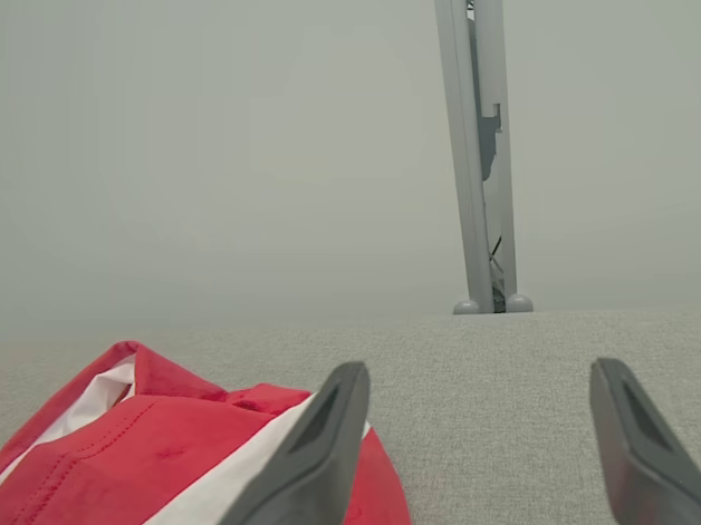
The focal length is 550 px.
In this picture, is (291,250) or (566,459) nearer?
(566,459)

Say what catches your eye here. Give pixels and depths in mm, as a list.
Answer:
- garment (137, 495): 226 mm

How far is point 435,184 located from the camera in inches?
28.67

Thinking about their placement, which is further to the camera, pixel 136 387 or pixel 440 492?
pixel 136 387

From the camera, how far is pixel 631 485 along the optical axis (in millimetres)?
73

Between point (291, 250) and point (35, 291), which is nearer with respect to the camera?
point (291, 250)

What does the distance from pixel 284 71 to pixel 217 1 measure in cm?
10.3

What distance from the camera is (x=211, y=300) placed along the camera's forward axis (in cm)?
86.9

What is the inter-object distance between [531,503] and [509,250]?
52.1cm

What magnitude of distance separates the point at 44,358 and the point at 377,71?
46.8cm

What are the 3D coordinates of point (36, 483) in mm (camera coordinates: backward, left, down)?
(-230, 119, 86)

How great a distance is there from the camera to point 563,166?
2.229 ft

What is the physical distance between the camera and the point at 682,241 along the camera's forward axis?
26.07 inches

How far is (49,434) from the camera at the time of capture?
300mm

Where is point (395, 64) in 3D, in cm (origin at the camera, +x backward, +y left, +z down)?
(-69.3, -5.7, -23.8)

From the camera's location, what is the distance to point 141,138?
2.647 ft

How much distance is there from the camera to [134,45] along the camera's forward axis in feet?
2.513

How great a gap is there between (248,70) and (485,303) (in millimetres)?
425
